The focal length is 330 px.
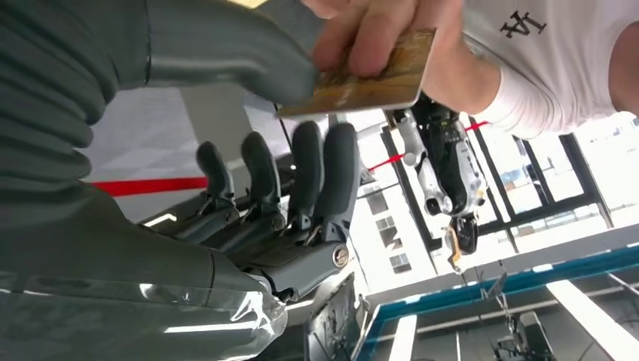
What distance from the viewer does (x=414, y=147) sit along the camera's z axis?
1.492 metres

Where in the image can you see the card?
[369, 92]

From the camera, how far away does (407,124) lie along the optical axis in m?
1.508

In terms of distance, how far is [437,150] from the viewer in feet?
5.000
